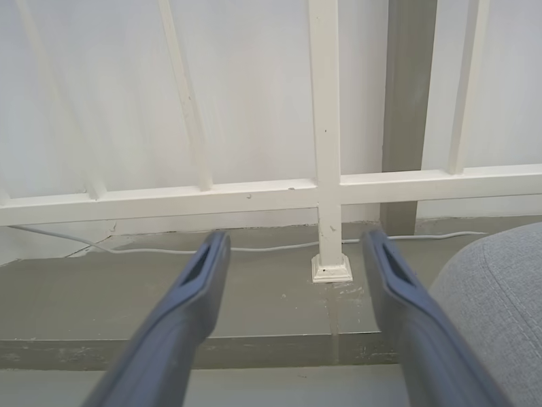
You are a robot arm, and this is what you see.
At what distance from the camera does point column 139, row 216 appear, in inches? About 23 in.
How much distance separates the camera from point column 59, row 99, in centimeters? It's about 51 cm away.
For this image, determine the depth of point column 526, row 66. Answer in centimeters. It's about 63 cm away.
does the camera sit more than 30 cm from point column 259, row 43 yes
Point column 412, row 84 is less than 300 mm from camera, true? no
